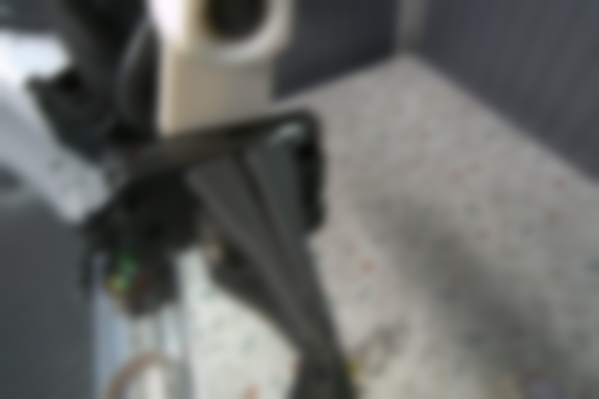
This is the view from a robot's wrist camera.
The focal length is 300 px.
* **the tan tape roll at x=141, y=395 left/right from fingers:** 24.0 centimetres to the left
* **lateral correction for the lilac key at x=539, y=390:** right
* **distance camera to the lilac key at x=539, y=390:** 37.1 centimetres
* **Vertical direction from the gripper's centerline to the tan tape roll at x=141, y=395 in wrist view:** down
